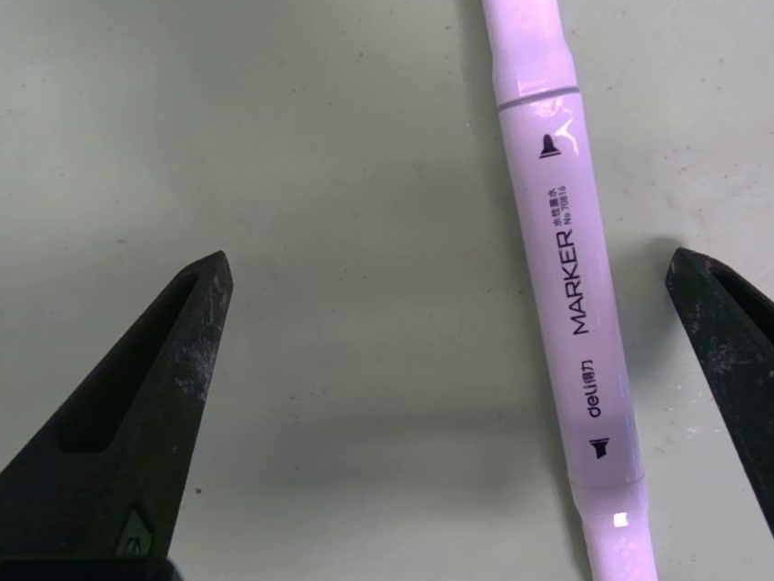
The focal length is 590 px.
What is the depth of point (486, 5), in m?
0.11
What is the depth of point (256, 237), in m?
0.14
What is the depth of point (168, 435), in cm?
8.7
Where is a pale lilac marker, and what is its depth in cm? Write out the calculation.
Location: (563, 261)
Edge pixels: (531, 285), (610, 272)
Size in the image = √((610 − 531)² + (285 − 272)²) = 80 px
Physical size ≈ 1.6 cm
Distance from the camera = focal length × physical size ÷ size in the image = 590 × 1.6 ÷ 80 = 11.8 cm
